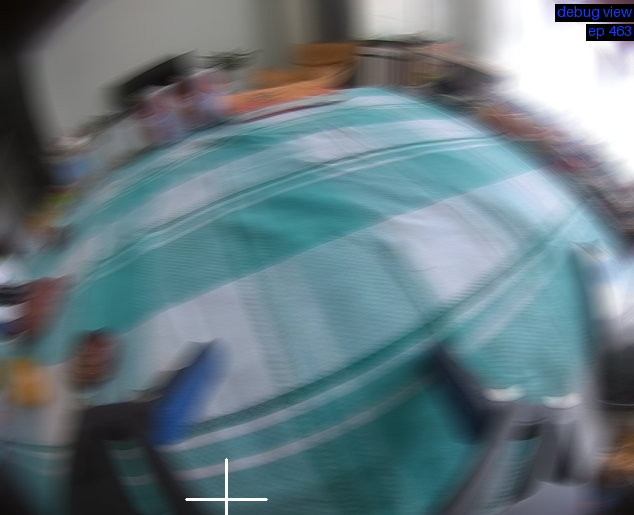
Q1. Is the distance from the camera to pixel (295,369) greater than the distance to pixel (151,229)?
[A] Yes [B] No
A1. [B] No

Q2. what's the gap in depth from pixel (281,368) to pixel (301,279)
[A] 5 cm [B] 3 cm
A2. [B] 3 cm

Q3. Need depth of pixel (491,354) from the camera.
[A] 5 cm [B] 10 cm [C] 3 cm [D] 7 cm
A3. [B] 10 cm

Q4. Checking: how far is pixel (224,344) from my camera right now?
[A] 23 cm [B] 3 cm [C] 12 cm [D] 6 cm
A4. [C] 12 cm

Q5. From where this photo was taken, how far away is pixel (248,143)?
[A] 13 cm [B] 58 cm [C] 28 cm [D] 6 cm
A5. [C] 28 cm

